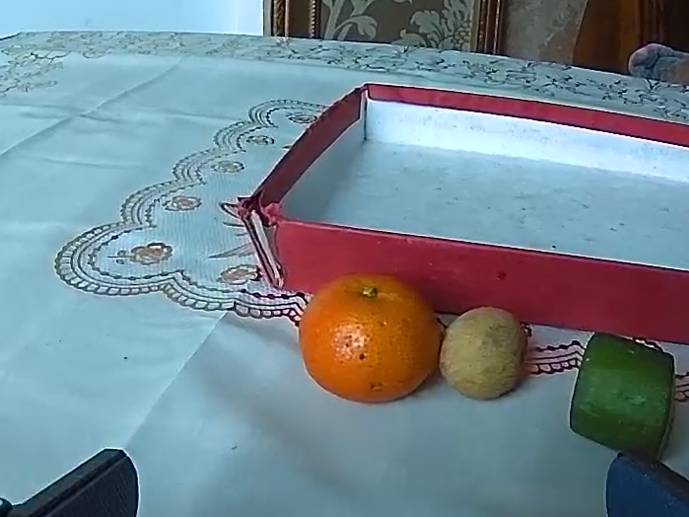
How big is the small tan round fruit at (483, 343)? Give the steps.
Physical size: about 2.9 cm
Opposite edges: (476, 397), (488, 307)
Size in pixels = sqrt((488 - 476)^2 + (397 - 307)^2) = 91 px
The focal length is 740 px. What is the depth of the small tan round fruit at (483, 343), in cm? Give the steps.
Distance = focal length * physical size / size in pixels = 740 * 2.9 / 91 = 23.6 cm
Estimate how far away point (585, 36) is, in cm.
129.0
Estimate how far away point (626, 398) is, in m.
0.20
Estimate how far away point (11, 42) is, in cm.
72.4
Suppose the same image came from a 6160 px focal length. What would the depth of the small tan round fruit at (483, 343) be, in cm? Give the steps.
Distance = focal length * physical size / size in pixels = 6160 * 2.9 / 91 = 196.3 cm
